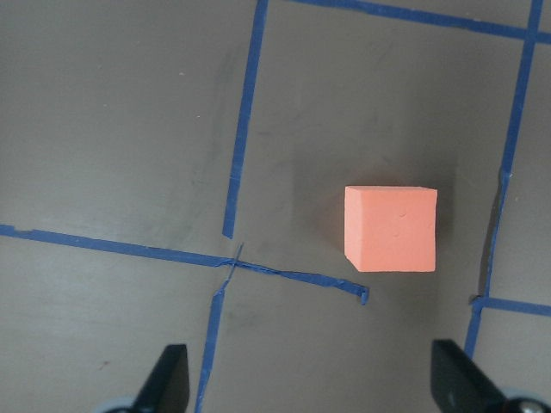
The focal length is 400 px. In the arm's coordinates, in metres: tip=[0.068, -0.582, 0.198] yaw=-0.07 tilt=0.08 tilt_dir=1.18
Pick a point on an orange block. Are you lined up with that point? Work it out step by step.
Orange block: at (389, 219)
Where the gripper would land: (287, 266)
Error right in the image ≈ 0.075 m
Error up in the image ≈ 0.043 m
Image right, in the arm's axes = (cos(yaw), sin(yaw)) = (cos(-0.07), sin(-0.07)) = (0.998, -0.070)
Image up, in the arm's axes = (-sin(yaw), cos(yaw)) = (0.070, 0.998)
Move = error right × image right + error up × image up = 0.075 × (0.998, -0.070) + 0.043 × (0.070, 0.998) = (0.078, 0.038) m
Target = tip + move = (0.068, -0.582) + (0.078, 0.038) = (0.146, -0.544) m
Length of the move = √(0.078² + 0.038²) = 0.087 m
Lined up (within 0.02 m)? 0.087 ≥ 0.02, so no
